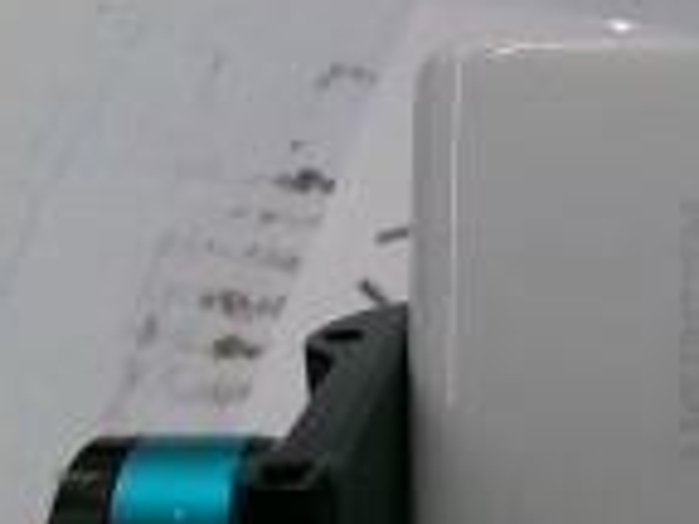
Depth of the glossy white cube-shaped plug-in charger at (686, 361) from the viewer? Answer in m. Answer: 0.071 m
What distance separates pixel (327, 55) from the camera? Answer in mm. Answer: 282 mm
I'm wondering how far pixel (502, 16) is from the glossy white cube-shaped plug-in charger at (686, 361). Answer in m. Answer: 0.216 m
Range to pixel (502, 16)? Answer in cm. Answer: 27.6 cm
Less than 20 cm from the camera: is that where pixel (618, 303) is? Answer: Yes
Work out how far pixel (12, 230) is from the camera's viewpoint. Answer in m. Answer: 0.275 m
